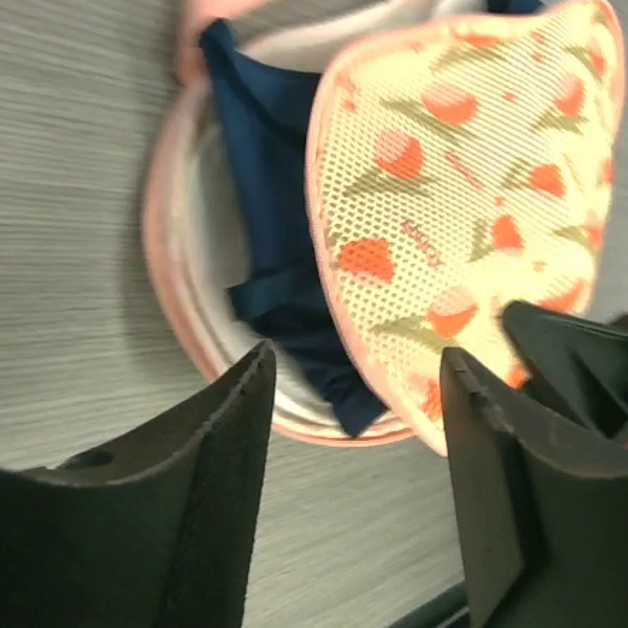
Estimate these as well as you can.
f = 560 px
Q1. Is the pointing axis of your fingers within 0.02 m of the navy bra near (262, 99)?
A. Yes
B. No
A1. B

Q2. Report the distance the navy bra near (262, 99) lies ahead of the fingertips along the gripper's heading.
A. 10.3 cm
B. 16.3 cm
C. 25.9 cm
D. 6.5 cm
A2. A

